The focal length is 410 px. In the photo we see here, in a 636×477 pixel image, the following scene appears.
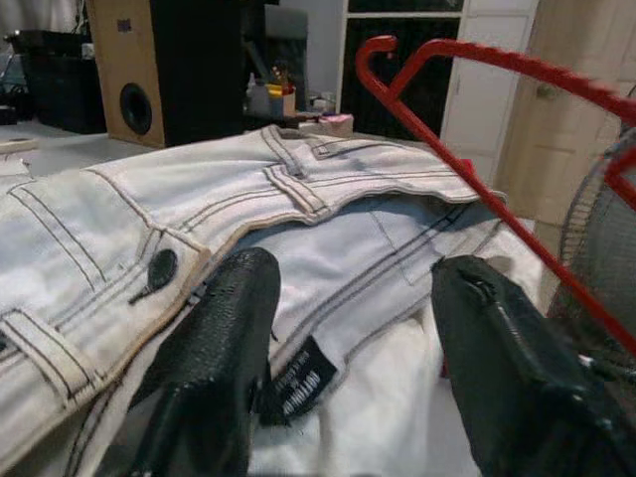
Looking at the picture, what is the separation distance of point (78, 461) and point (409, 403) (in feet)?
0.431

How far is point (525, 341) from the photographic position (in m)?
0.064

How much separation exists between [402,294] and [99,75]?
1001mm

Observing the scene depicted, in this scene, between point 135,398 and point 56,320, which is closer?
point 135,398

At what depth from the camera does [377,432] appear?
17.6cm

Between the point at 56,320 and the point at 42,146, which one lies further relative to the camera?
the point at 42,146

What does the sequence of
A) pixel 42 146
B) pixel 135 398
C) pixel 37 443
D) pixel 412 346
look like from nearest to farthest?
pixel 135 398, pixel 37 443, pixel 412 346, pixel 42 146

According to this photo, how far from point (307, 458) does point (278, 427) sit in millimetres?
25

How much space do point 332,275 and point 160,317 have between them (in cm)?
7.1

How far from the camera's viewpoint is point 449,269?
0.093 meters

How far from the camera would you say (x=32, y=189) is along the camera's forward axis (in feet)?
0.627

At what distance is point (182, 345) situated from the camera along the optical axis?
0.210 ft

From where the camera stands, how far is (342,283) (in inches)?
6.93

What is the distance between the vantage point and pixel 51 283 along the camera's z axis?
15.6 cm

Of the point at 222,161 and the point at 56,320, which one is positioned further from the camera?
the point at 222,161

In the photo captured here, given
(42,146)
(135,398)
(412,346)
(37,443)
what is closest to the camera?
(135,398)

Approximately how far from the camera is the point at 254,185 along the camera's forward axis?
0.674 feet

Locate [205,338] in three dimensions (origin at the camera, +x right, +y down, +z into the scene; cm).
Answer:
(-1.8, 1.6, 6.5)

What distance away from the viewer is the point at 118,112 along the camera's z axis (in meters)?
0.931

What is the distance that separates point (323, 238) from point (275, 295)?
0.278 ft

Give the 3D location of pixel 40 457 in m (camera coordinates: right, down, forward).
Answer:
(-0.088, 0.068, 0.127)

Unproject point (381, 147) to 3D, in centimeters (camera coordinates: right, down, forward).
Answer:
(4.1, -6.2, 26.6)

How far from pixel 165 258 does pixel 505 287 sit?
0.135 m
